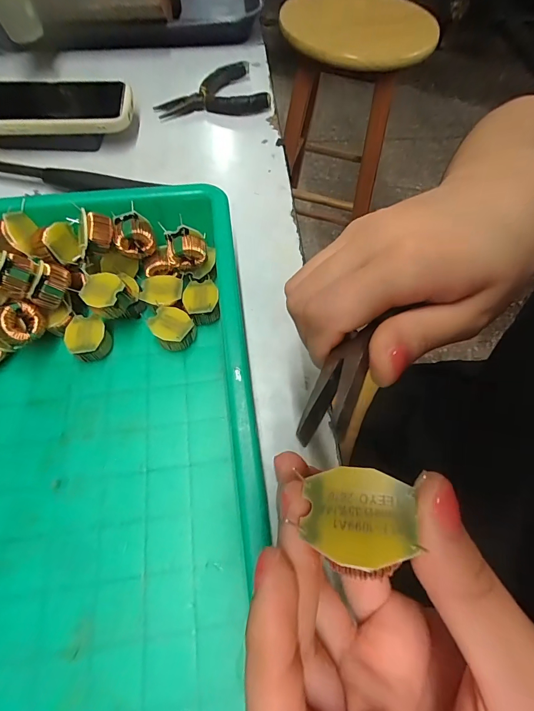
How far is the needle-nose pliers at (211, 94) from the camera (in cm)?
40.6
